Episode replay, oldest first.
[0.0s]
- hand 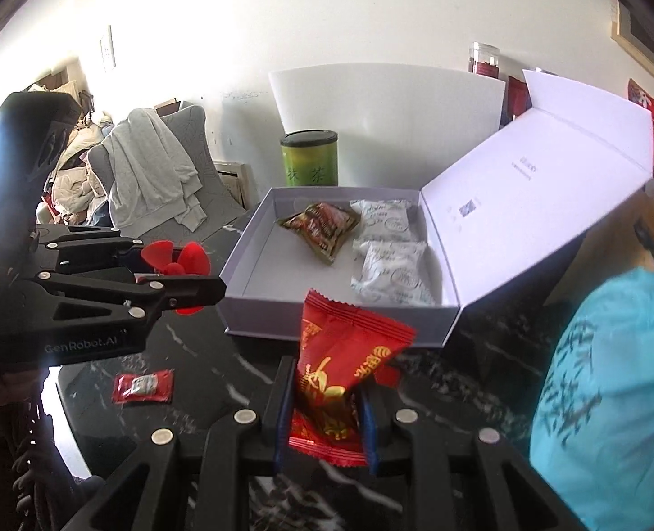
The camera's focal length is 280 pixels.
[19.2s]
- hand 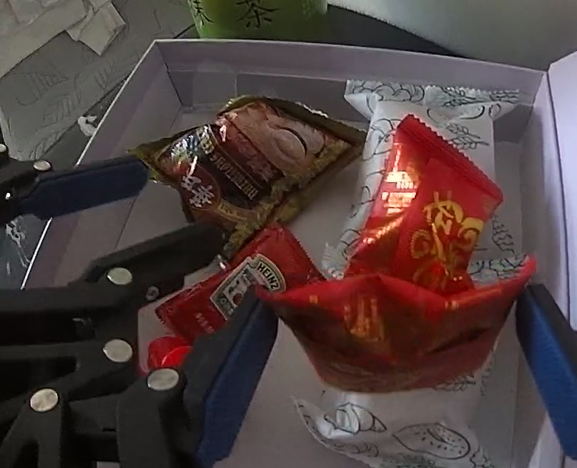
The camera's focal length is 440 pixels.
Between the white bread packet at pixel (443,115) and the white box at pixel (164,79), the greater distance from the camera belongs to the white box.
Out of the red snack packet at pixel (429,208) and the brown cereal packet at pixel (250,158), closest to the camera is the red snack packet.
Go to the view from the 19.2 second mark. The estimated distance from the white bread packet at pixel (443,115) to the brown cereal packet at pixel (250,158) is 0.091 m.
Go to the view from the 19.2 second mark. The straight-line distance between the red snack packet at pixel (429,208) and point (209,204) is 0.106 m.
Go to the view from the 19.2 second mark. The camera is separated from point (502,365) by 0.168 m.
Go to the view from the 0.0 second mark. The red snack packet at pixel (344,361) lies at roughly 0.095 m from the camera.
